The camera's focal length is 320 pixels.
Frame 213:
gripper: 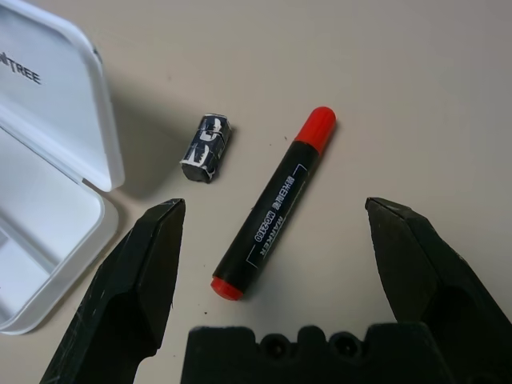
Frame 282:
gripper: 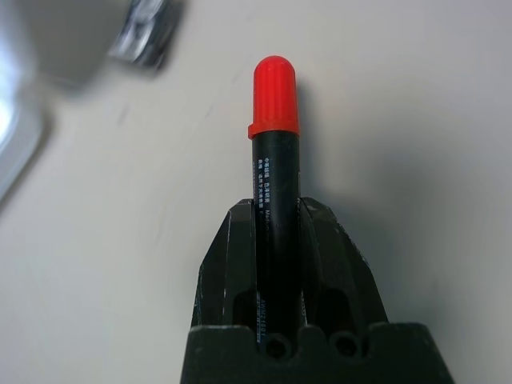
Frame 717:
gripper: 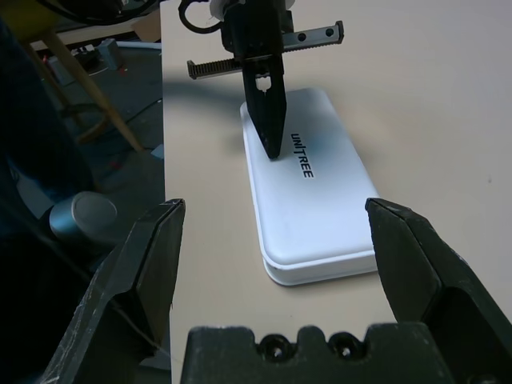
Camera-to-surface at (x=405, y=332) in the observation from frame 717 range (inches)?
2.4
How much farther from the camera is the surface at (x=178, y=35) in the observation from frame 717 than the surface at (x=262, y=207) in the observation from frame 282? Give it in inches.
15.8
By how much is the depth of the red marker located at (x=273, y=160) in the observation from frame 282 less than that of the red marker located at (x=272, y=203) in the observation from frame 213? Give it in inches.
2.1
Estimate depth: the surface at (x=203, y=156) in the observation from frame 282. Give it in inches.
5.8
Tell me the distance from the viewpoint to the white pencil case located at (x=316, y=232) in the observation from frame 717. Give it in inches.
8.2
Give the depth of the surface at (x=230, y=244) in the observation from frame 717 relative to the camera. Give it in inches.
9.2
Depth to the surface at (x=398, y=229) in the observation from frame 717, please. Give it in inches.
3.9
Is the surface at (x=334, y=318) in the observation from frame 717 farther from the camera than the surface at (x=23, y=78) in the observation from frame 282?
yes
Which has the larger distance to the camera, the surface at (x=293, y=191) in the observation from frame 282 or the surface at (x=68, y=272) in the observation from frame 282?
surface at (x=68, y=272) in the observation from frame 282
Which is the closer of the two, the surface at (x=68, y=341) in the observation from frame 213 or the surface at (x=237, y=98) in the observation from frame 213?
surface at (x=68, y=341) in the observation from frame 213
